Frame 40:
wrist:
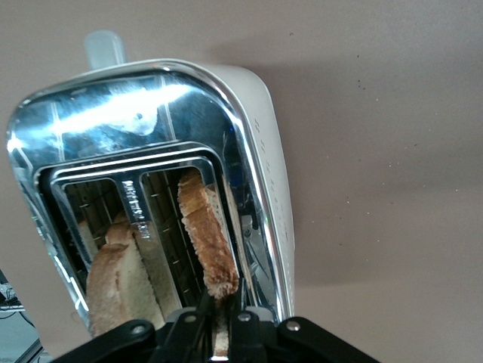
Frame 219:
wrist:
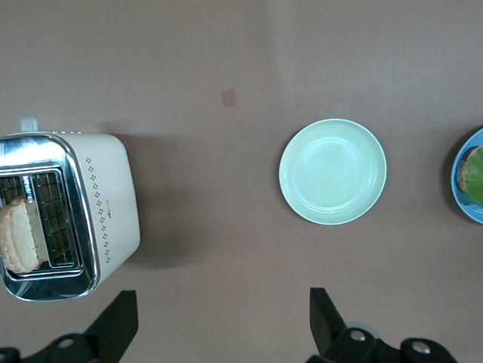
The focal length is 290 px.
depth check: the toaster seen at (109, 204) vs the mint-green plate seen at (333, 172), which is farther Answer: the mint-green plate
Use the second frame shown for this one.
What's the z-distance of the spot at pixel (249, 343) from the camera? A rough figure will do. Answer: 25 inches
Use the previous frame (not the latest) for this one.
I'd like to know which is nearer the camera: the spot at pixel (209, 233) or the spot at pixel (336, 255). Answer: the spot at pixel (209, 233)
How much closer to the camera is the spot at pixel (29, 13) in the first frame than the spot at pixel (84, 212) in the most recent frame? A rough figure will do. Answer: 4 inches
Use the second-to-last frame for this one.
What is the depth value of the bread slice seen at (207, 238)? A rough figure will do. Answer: 6 inches
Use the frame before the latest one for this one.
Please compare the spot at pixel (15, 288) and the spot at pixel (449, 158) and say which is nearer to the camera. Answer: the spot at pixel (449, 158)
